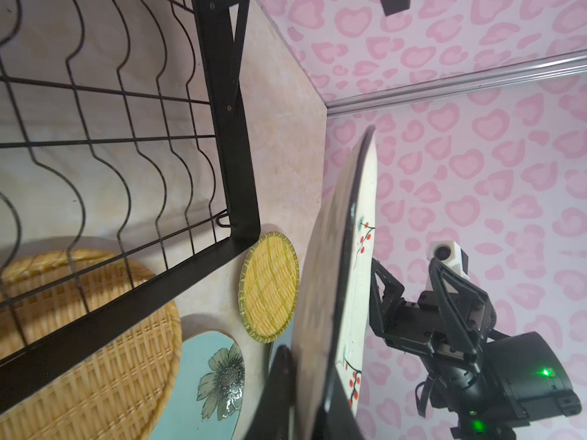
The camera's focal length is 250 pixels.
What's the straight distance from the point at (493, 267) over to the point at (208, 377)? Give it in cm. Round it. 63 cm
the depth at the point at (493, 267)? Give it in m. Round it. 0.56 m
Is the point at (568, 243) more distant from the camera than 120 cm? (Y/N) N
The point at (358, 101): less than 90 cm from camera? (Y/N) Y
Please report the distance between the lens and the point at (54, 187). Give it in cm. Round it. 20 cm
